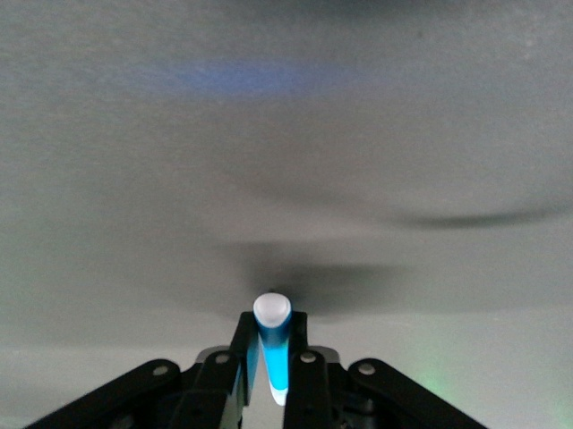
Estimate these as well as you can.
1. Determine whether point <98, 325> is positioned farther from the camera than point <452, 242>.
Options: Yes | No
Yes
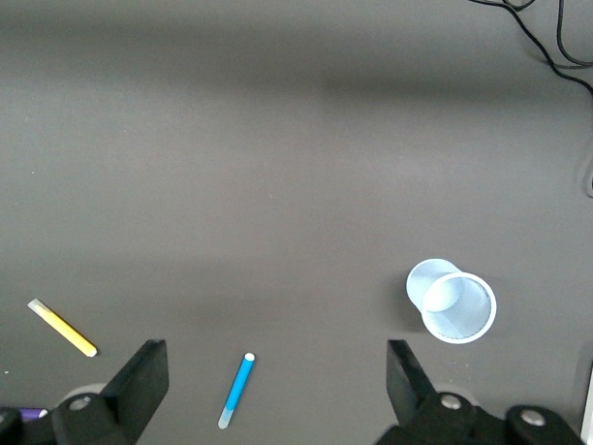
2. Determine whether point <91, 409> is positioned farther from the camera than point <245, 153>.
Options: No | Yes
No
